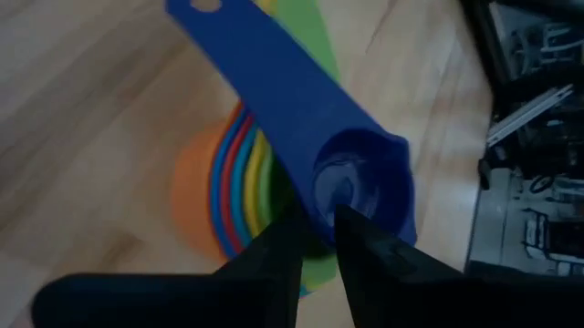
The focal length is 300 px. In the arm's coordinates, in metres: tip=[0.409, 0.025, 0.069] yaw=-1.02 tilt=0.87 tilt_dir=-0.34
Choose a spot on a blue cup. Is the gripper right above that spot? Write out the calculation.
Blue cup: pixel (360, 182)
Where the gripper would land: (221, 216)
Offset right in the image ≈ 0.016 m
Offset up in the image ≈ 0.013 m
Image right, in the arm's axes = (cos(yaw), sin(yaw)) = (cos(-1.02), sin(-1.02)) = (0.523, -0.852)
Image up, in the arm's axes = (-sin(yaw), cos(yaw)) = (0.852, 0.523)
Move = offset right × image right + offset up × image up = 0.016 × (0.523, -0.852) + 0.013 × (0.852, 0.523) = (0.019, -0.007) m
Target = tip + move = (0.409, 0.025) + (0.019, -0.007) = (0.428, 0.018) m
Distance to move = √(0.019² + (-0.007)²) = 0.02025 m
Lined up (within 0.02 m)? 0.02025 ≥ 0.02, so no
